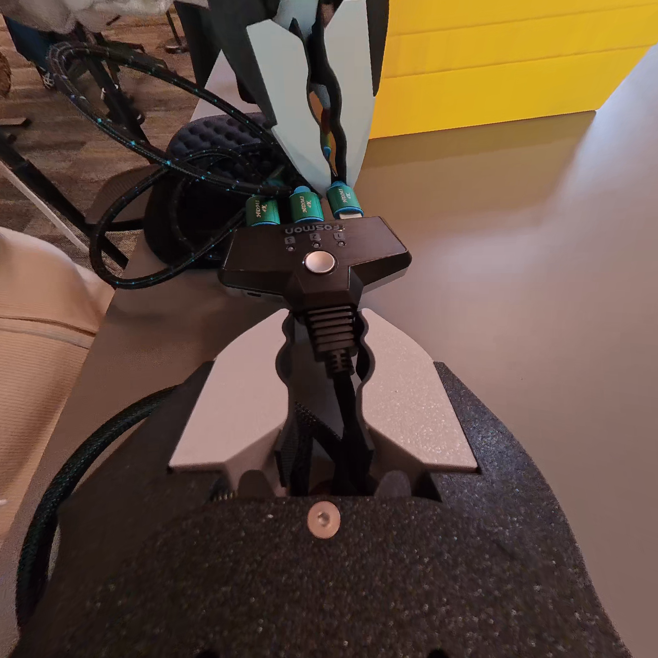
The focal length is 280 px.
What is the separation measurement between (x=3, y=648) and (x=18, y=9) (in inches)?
15.57

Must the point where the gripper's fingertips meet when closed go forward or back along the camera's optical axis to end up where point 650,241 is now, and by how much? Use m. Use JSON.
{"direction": "forward", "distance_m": 0.059}

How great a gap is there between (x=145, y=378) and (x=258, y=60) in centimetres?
18.8

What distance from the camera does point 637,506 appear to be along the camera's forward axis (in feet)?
0.43

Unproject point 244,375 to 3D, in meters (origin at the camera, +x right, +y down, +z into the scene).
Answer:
(-0.027, 0.015, 0.087)

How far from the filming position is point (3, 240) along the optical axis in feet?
0.66

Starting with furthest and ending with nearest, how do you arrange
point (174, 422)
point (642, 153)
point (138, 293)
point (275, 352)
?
point (642, 153)
point (138, 293)
point (275, 352)
point (174, 422)

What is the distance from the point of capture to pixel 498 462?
64 millimetres

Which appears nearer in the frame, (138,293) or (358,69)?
(358,69)

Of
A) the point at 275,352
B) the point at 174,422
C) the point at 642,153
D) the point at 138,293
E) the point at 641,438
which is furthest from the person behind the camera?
the point at 642,153

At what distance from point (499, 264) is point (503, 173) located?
106 millimetres

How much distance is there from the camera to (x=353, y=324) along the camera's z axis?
0.13 metres

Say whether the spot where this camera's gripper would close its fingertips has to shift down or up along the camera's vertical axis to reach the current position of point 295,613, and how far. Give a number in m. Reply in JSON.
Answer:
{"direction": "down", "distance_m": 0.049}

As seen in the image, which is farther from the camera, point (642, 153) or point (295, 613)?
point (642, 153)

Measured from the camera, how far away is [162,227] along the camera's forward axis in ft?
0.69

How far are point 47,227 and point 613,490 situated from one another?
1.96m

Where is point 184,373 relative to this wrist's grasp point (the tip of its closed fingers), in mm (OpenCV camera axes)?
(-88, 36, 27)

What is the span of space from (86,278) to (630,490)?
15.36 inches

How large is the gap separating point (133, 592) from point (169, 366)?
151mm

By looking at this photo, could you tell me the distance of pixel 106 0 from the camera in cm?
19.4

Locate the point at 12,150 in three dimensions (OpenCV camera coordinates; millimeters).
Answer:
(-539, -305, 470)

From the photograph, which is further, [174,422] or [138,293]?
[138,293]

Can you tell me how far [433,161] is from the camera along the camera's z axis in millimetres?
257

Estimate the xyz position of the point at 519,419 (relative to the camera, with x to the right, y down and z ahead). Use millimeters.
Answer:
(105, 50, 152)

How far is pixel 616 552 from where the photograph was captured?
125 mm

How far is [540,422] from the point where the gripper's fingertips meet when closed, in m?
0.13

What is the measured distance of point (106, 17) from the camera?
207 millimetres
